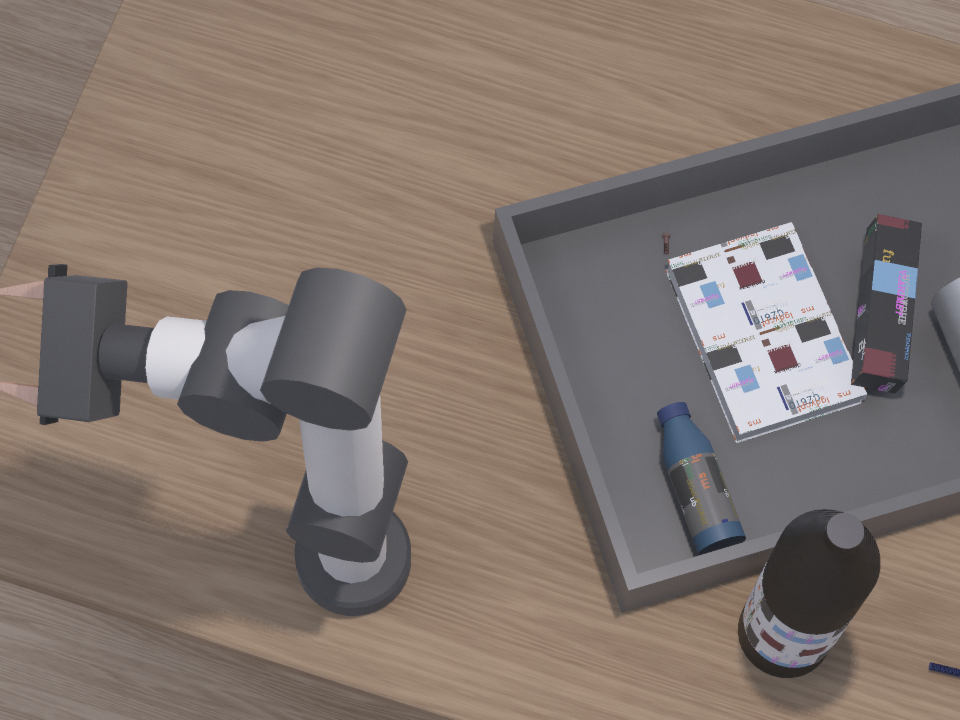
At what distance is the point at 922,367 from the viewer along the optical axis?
2.120 meters

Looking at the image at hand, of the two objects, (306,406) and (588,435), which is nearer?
(306,406)

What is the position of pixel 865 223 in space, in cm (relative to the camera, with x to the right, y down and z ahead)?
(38.8, -13.8, 217.8)

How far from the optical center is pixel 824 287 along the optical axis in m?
2.150

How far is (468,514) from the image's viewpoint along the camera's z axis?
2.054 metres

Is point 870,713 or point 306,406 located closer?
point 306,406

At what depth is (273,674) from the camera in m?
2.692

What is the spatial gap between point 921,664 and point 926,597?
0.214 ft

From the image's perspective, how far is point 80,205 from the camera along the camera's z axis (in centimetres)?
216.6

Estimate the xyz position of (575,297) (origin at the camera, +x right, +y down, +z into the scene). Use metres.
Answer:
(0.094, -0.062, 2.138)

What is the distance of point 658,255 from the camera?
215.8 centimetres

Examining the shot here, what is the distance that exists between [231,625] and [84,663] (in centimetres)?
74.4

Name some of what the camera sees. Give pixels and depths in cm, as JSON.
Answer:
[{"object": "box", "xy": [886, 304], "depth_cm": 207.4}, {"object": "bottle", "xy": [808, 592], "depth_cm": 178.0}]

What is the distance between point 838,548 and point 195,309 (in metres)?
0.721

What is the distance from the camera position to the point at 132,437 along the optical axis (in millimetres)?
2074

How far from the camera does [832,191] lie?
219.0cm

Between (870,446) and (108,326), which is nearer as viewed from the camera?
(108,326)

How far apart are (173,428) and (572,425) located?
0.387 m
